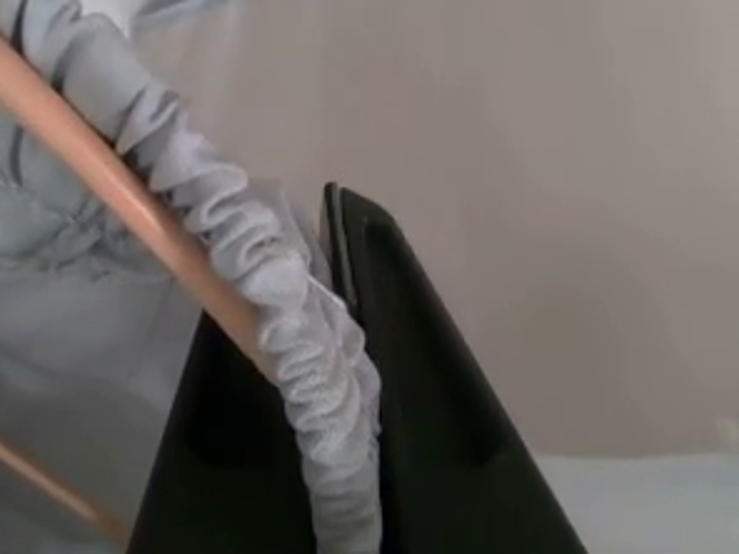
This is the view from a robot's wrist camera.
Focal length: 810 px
What's the camera's distance to the spot at pixel (538,33) in centimeters?
Answer:
113.4 centimetres
How far into the scene is the spot at pixel (500,260), counting from the camera in centimeters?
Answer:
118.0 centimetres
how far the spot at pixel (538,33) from the spot at pixel (410,136)
Give it in centimeters.
Answer:
22.8 centimetres
What's the depth to the spot at pixel (325,133) in centimeters?
Answer:
129.6 centimetres
please estimate depth for the spot at pixel (533,68)
Give it in centimeters.
Answer:
114.1 centimetres
Estimate the distance between the camera and the spot at pixel (610,293). Give it in centimeters.
Answer:
111.8 centimetres
how far is it the spot at pixel (500,260) to the spot at pixel (533,96)
Give it in centimeters.
Answer:
23.2 centimetres
